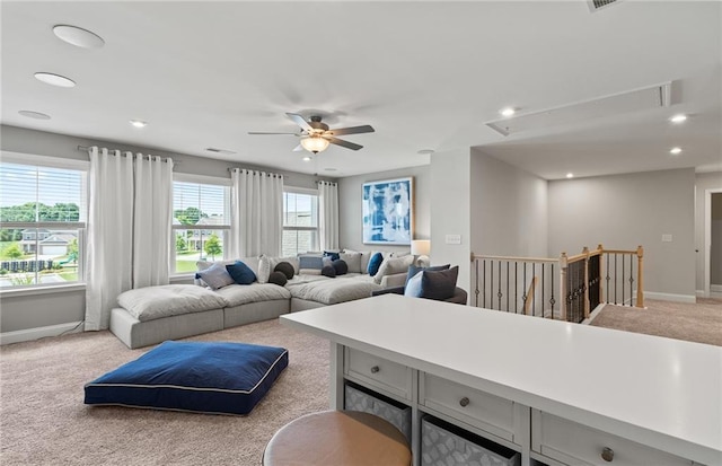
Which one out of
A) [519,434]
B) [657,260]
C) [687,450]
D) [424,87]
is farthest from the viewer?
[657,260]

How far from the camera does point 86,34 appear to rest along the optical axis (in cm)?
214

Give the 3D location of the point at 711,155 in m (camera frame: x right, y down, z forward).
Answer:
(5.15, -1.15, 5.26)

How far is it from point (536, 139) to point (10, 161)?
6.24m

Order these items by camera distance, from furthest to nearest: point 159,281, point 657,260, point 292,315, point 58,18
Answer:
point 657,260 → point 159,281 → point 58,18 → point 292,315

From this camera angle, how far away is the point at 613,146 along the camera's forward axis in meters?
4.74

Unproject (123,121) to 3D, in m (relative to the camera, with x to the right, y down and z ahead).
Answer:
(-2.57, -1.21, 3.87)

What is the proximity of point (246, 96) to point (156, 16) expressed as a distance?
1.16 metres

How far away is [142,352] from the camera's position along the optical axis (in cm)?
366

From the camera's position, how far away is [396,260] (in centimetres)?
584

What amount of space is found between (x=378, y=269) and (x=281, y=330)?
224cm

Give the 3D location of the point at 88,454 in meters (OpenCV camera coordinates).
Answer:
(-1.54, 1.25, 2.02)

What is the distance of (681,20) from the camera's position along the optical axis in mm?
1981

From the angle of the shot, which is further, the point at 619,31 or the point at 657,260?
the point at 657,260

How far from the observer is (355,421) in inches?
49.1

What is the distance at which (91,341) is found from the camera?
13.3 ft

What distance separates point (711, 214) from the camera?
714 cm

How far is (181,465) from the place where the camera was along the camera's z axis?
6.30 ft

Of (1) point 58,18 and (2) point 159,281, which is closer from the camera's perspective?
(1) point 58,18

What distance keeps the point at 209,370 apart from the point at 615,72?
3634 mm

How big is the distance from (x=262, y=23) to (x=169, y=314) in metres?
3.28

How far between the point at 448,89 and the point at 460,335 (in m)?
2.28

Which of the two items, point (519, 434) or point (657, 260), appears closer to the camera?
point (519, 434)
